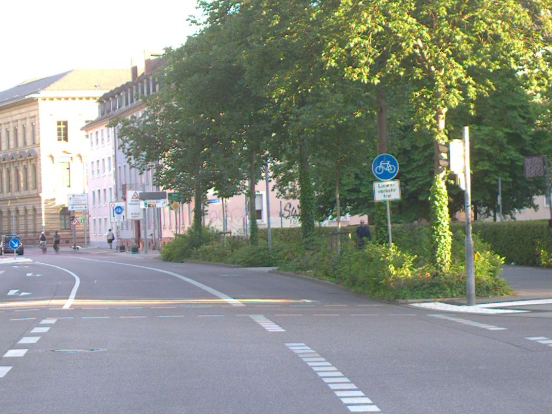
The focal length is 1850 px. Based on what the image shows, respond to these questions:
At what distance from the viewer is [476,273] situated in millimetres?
37246

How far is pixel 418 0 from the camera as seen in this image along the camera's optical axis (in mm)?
35293

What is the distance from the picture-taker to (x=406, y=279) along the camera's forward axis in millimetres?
39346

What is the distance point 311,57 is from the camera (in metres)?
43.9

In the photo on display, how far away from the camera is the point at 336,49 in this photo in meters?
38.8

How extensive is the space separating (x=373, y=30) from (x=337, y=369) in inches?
627

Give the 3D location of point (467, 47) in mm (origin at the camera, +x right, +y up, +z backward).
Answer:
(3777, 3112, -36660)

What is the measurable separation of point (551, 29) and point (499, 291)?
5.62 metres

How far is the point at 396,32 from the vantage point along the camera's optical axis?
38483 mm

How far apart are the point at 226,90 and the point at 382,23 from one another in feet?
79.2

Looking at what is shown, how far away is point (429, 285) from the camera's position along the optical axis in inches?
1464

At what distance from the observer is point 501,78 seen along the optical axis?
38582 millimetres

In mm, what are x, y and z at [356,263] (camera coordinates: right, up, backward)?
(2150, -1504, -49527)

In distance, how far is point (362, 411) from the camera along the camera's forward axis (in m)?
15.3

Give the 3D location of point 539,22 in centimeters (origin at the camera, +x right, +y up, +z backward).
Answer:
(521, 362, -3691)
